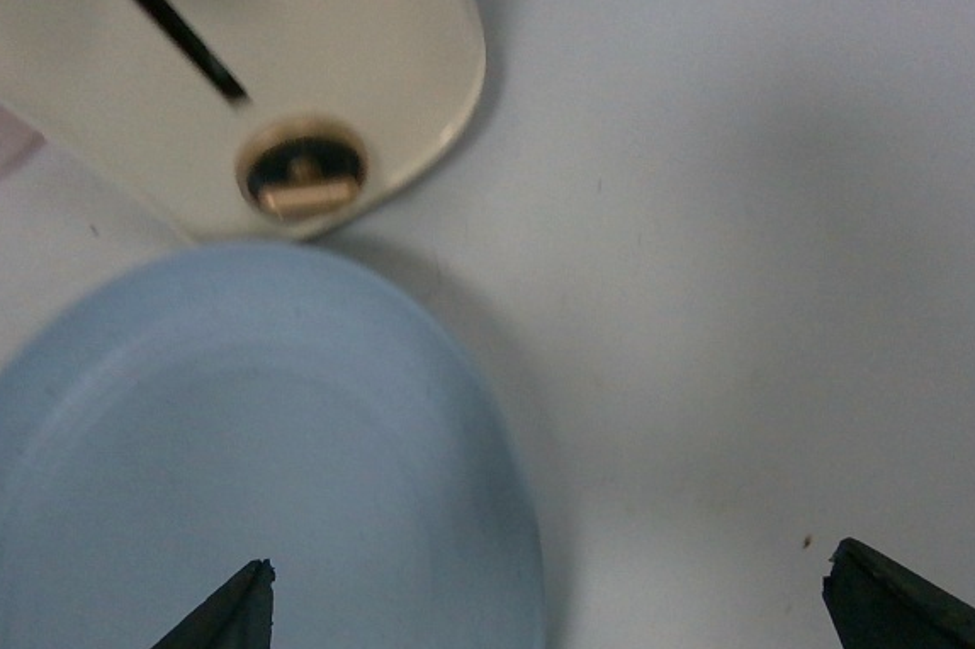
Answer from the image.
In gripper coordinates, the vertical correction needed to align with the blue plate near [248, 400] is 1.8 in down.
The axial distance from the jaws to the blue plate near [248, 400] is 5.2 in.
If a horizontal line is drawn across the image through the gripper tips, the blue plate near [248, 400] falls above it.
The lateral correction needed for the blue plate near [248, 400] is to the left.
